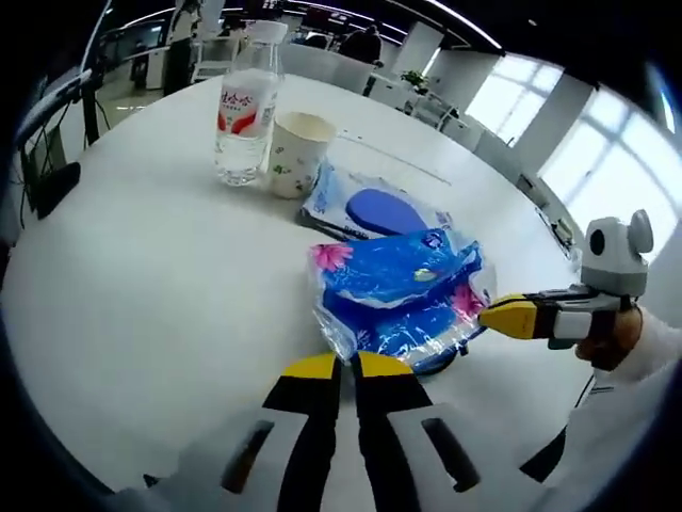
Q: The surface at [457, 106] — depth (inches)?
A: I'd estimate 132.7 in.
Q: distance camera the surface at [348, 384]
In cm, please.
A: Its depth is about 14.4 cm.
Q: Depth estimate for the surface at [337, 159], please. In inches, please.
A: I'd say 13.1 in.
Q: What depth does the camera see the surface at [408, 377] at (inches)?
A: Maybe 3.3 in.
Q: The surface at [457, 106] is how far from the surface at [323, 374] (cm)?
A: roughly 495.1 cm
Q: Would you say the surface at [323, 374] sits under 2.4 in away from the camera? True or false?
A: False
